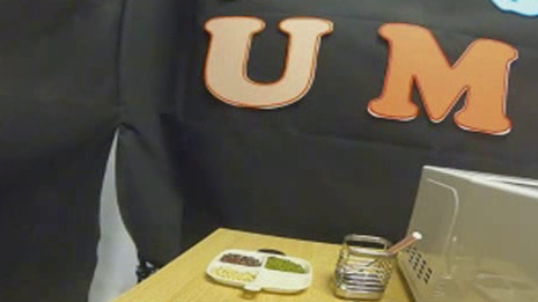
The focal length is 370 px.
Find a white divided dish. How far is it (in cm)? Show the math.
Pixel: (253, 277)
Edges: (208, 265), (312, 280)
Span in the image = √((312 - 208)² + (280 - 265)²) = 105 px
Real span ≈ 16.2 cm
Depth = focal length · real span / span in the image = 370 · 16.2 / 105 = 57.1 cm
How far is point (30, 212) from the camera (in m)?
0.764
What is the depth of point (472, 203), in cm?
36.9
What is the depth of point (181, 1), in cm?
101.8
